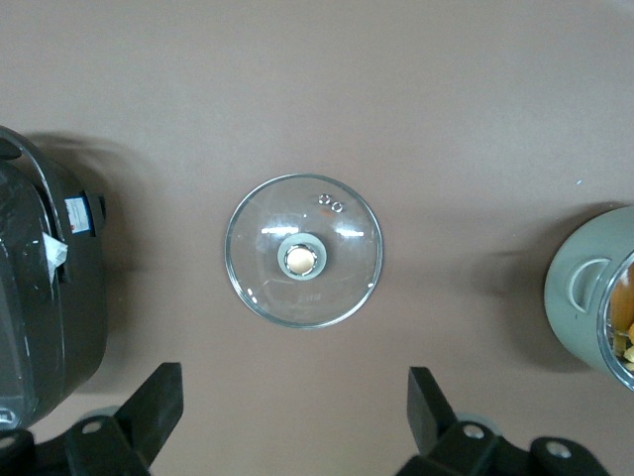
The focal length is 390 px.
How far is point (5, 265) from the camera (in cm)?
40.7
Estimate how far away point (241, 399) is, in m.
0.63
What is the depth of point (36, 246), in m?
0.43
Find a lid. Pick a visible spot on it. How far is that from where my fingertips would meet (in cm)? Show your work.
Where the fingertips would meet: pixel (296, 387), depth ≈ 16.4 cm
Lid: pixel (303, 250), depth ≈ 53.7 cm
Forward = object depth - fingertip depth = 53.7 - 16.4 = 37.3 cm
Right of the fingertips ≈ -1.3 cm
Down from the fingertips ≈ -5.1 cm
Distance = √(forward² + right² + down²) = √(37.3² + (-1.3)² + (-5.1)²) = 37.7 cm
